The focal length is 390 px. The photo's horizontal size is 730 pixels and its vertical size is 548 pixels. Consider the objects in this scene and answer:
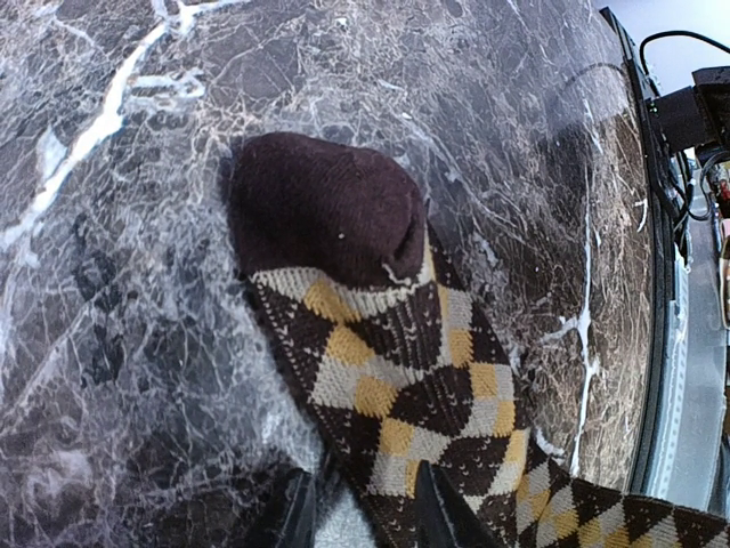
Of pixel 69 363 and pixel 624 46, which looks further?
pixel 624 46

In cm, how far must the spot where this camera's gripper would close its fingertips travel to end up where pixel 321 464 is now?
1.5

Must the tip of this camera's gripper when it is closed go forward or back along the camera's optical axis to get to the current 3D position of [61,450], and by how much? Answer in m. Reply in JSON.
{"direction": "back", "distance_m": 0.024}

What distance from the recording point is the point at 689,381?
29.0 cm

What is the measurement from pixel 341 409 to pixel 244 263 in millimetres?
45

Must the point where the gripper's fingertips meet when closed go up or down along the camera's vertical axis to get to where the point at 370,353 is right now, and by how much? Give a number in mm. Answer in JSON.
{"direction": "up", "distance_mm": 32}

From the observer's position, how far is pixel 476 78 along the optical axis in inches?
6.33

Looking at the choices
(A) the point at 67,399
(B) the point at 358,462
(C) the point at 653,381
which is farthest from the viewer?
(C) the point at 653,381

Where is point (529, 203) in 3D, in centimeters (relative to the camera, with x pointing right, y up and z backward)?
(8.0, 3.3, -16.5)

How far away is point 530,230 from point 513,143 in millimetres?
42

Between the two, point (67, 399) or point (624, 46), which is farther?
point (624, 46)

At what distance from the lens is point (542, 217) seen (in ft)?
0.554

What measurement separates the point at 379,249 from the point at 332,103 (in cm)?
6.1

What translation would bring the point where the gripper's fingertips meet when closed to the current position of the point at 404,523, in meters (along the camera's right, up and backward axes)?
(0.012, -0.021, -0.009)

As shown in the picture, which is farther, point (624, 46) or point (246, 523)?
point (624, 46)

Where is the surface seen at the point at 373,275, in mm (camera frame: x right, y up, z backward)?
(4, 0, -87)

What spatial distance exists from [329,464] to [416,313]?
0.049 metres

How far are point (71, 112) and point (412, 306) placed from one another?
0.102m

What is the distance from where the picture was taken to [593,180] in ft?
0.688

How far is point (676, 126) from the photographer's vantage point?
285mm

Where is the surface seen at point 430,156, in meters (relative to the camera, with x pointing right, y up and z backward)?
(0.027, 0.043, -0.136)

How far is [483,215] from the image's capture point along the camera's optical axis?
5.75 inches

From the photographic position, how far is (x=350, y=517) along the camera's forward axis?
101 millimetres

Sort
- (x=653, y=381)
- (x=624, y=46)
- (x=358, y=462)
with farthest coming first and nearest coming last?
(x=624, y=46) > (x=653, y=381) > (x=358, y=462)

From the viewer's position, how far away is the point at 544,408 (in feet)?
0.502

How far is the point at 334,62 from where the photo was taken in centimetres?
12.1

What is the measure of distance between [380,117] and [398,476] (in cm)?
11.5
